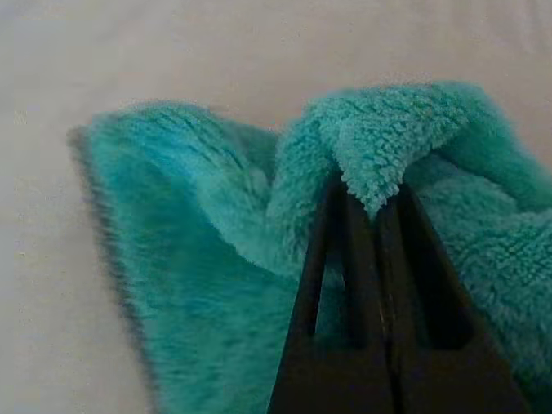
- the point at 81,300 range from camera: 15.4 cm
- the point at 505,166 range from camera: 13.8 cm
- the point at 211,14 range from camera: 21.7 cm
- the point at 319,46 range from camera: 21.2 cm
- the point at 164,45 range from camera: 20.8 cm
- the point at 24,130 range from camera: 18.4 cm
